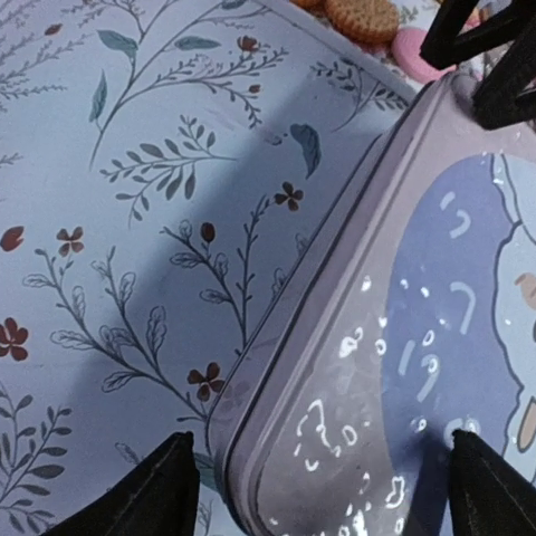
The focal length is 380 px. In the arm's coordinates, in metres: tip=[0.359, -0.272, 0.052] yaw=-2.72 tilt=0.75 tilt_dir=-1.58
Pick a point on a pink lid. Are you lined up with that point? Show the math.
Pink lid: pixel (410, 38)
Going straight down, the gripper lands at: (322, 455)
Error right in the picture ~ 0.074 m
Error up in the picture ~ 0.209 m
Picture right, in the arm's axes = (cos(yaw), sin(yaw)) = (cos(-2.72), sin(-2.72)) = (-0.912, -0.409)
Picture up, in the arm's axes = (-sin(yaw), cos(yaw)) = (0.409, -0.912)
Move = error right * picture right + error up * picture up = 0.074 * (-0.912, -0.409) + 0.209 * (0.409, -0.912) = (0.018, -0.221) m
Target = tip + move = (0.359, -0.272) + (0.018, -0.221) = (0.377, -0.493) m
Length of the move = sqrt(0.018**2 + (-0.221)**2) = 0.222 m
Lined up (within 0.02 m)? 0.222 >= 0.02, so no
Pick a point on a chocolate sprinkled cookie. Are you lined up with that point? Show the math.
Chocolate sprinkled cookie: pixel (365, 21)
Going straight down, the gripper lands at: (322, 455)
Error right in the picture ~ 0.042 m
Error up in the picture ~ 0.205 m
Picture right, in the arm's axes = (cos(yaw), sin(yaw)) = (cos(-2.72), sin(-2.72)) = (-0.912, -0.409)
Picture up, in the arm's axes = (-sin(yaw), cos(yaw)) = (0.409, -0.912)
Move = error right * picture right + error up * picture up = 0.042 * (-0.912, -0.409) + 0.205 * (0.409, -0.912) = (0.046, -0.204) m
Target = tip + move = (0.359, -0.272) + (0.046, -0.204) = (0.405, -0.476) m
Length of the move = sqrt(0.046**2 + (-0.204)**2) = 0.209 m
Lined up (within 0.02 m)? 0.209 >= 0.02, so no
